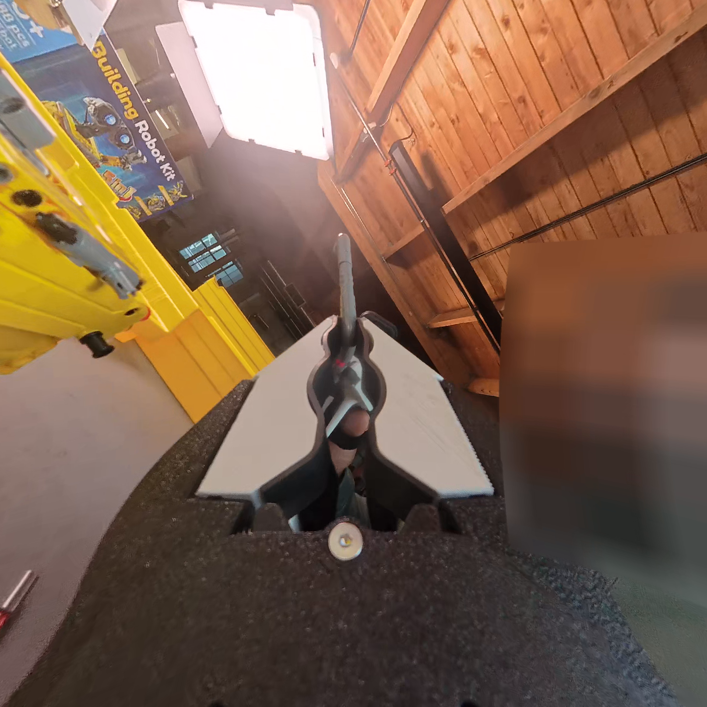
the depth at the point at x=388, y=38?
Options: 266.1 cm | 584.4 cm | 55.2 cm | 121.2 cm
266.1 cm
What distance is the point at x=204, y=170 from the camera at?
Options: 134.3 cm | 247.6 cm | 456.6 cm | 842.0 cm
456.6 cm
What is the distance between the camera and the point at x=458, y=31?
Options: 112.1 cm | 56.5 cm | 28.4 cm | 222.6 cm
222.6 cm
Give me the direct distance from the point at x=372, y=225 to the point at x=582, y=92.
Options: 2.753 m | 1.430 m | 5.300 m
2.753 m
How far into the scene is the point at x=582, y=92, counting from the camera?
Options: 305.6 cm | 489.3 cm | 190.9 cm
190.9 cm
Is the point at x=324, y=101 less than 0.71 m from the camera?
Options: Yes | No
Yes
